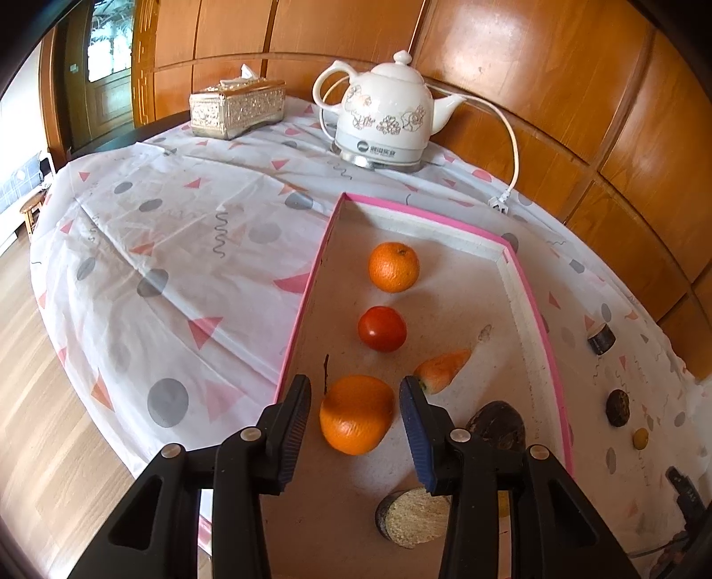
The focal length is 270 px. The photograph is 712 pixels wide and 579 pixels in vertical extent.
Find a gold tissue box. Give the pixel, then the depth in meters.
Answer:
(238, 109), 0.346 meters

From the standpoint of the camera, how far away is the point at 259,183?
272 millimetres

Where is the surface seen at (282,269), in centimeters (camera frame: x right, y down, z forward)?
(-5.6, -3.2, 20.8)

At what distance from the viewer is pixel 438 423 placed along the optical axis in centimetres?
7.8

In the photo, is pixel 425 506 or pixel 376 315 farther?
pixel 376 315

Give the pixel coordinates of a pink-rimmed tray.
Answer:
[316, 274]

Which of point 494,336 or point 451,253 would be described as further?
point 451,253

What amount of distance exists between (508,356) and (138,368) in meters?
0.272

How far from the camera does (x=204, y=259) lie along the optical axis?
0.197 m

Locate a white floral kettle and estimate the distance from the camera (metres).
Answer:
(383, 120), 0.303 metres

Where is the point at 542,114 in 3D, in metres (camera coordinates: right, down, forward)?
(0.314, -0.326, 0.283)

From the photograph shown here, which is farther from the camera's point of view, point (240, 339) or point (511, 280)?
point (511, 280)

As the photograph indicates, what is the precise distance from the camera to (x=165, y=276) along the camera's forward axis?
17.8cm

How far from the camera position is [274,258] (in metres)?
0.213

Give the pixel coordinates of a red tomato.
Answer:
[383,328]

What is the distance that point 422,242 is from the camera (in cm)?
26.0

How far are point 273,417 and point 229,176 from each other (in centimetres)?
30.5

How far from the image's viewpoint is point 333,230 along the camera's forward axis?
0.223m

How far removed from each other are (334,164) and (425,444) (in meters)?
0.349

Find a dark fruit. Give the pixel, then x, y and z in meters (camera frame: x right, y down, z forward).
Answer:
[496,426], at (0.079, 0.064, 0.127)

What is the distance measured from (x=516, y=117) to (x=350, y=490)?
54.3cm

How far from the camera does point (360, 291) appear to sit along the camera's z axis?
0.203 meters
